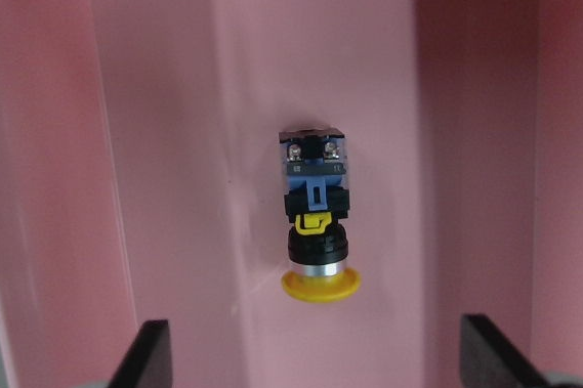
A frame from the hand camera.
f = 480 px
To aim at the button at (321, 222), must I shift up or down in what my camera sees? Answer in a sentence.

Aiming the end effector at the button at (321, 222) requires, in the camera image, a move up.

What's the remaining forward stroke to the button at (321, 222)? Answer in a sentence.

In the gripper's forward direction, the gap from the tips to the button at (321, 222) measures 5.4 centimeters.

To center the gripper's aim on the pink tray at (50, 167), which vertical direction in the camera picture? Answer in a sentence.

Aiming the end effector at the pink tray at (50, 167) requires, in the camera image, a move up.

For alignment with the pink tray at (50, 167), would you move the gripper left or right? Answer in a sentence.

Measured against the claw, the pink tray at (50, 167) lies left.

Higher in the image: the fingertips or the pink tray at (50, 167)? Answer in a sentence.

In the image, the pink tray at (50, 167) appears higher than the fingertips.

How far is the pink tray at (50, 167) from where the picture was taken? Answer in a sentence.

Along the camera's viewing axis, the pink tray at (50, 167) is 19.4 centimeters out.

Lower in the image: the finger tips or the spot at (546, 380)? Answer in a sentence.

In the image, the spot at (546, 380) appears lower than the finger tips.

